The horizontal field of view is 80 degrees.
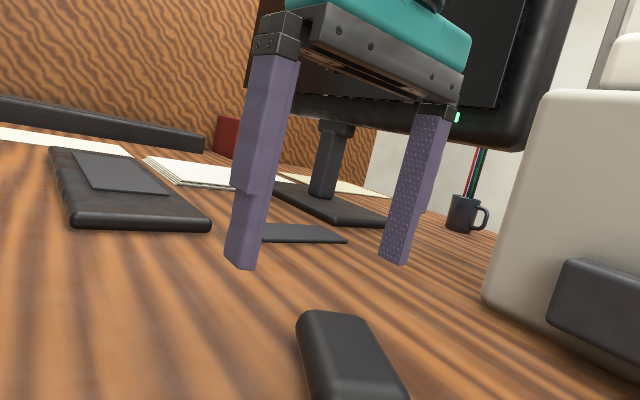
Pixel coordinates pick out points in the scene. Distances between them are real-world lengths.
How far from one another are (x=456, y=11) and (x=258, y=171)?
0.53 m

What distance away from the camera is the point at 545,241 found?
1.354 ft

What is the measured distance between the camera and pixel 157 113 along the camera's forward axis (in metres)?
1.46

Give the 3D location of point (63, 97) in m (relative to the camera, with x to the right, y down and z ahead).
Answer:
(-0.855, -0.341, 1.275)

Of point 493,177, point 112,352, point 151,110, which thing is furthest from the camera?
point 493,177

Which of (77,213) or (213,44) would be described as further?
(213,44)

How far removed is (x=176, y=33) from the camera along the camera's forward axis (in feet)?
4.68

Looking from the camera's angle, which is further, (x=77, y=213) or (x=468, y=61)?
(x=468, y=61)

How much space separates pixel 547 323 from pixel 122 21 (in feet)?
4.91

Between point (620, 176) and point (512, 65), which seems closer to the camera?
point (620, 176)

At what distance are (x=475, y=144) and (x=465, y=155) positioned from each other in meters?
3.29

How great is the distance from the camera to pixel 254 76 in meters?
0.21

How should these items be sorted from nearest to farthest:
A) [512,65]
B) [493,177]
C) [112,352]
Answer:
1. [112,352]
2. [512,65]
3. [493,177]

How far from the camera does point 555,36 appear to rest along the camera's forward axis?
1.718 feet

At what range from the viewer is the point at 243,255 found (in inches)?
8.47

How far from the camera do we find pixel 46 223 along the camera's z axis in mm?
411

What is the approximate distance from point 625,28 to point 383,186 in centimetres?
215.6

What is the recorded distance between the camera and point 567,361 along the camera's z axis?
0.37m

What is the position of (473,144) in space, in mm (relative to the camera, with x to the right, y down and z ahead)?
(240, -87, 599)

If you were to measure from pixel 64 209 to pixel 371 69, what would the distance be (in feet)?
1.41

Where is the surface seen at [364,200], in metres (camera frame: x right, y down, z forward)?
(0.141, 0.002, 1.210)

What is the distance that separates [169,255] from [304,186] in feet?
2.18

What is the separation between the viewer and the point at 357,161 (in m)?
2.14
